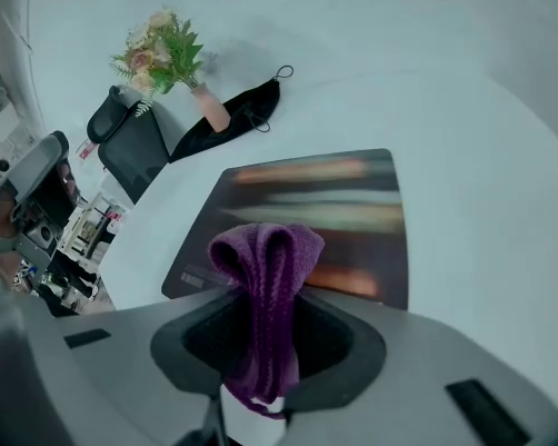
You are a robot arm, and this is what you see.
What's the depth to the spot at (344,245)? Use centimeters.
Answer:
13.1 cm, roughly.
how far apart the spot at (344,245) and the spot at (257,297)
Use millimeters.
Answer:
Roughly 79 mm in a straight line.
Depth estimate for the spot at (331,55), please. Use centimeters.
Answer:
27.0 cm from the camera.
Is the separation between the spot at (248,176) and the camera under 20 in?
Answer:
yes
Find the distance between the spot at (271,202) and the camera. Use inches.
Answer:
Roughly 7.2 in.
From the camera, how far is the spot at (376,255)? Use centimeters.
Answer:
Roughly 11.8 cm.
